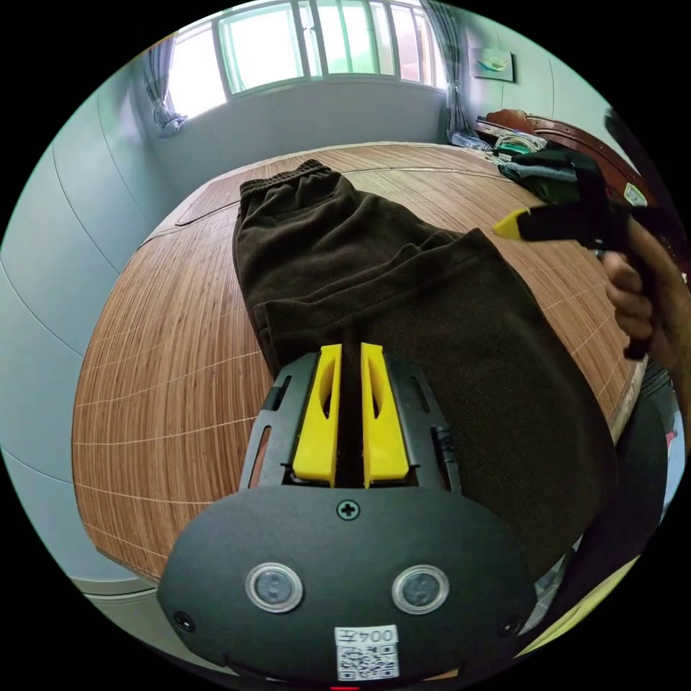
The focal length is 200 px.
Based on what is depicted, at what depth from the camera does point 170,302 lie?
253 mm

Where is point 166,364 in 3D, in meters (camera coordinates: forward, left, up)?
(0.194, 0.226, -0.015)

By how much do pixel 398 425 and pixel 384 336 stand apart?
10.8 cm

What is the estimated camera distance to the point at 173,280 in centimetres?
28.3

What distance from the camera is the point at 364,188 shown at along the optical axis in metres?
0.368

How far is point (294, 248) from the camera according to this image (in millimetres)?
234

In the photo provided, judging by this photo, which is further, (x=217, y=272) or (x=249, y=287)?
(x=217, y=272)

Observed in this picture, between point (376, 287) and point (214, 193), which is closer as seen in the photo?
point (376, 287)

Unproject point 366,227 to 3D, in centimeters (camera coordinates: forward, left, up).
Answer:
(24.3, -2.6, 16.8)

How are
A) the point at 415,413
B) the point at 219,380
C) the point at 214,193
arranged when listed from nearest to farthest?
1. the point at 415,413
2. the point at 219,380
3. the point at 214,193

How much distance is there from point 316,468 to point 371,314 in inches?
5.74

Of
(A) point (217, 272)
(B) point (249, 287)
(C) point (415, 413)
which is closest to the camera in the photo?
(C) point (415, 413)

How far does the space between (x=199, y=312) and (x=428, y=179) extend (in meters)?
0.619

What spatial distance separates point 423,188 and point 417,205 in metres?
0.127

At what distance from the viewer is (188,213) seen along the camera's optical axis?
0.476m

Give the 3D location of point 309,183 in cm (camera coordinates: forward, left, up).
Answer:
(28.4, 6.8, 29.8)

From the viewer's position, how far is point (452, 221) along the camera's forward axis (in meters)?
0.289

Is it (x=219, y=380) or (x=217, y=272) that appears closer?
(x=219, y=380)

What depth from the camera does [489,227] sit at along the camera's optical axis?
0.938 ft

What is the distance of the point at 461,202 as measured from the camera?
0.334m

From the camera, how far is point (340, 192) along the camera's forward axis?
0.915 ft

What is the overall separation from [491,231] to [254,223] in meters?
0.412

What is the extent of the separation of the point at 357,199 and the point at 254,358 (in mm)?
290
